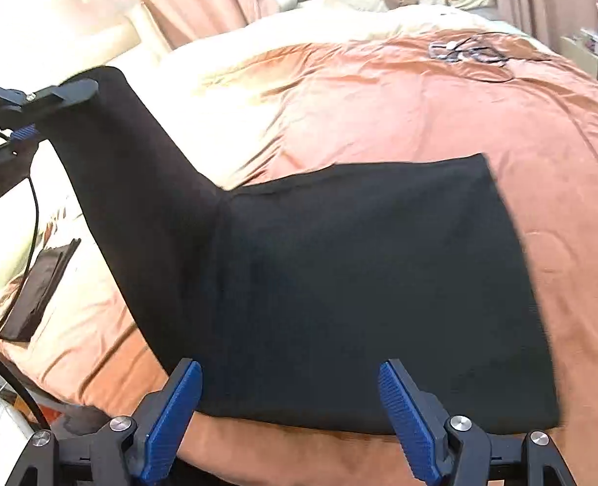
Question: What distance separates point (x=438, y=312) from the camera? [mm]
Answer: 243 mm

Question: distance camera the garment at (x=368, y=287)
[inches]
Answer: 11.1 in

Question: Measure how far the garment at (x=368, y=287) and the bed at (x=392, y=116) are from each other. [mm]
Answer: 355 mm

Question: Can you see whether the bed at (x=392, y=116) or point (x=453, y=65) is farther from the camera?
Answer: Point (x=453, y=65)

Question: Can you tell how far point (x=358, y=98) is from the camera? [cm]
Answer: 58.6 cm

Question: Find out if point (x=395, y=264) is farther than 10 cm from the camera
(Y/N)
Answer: Y

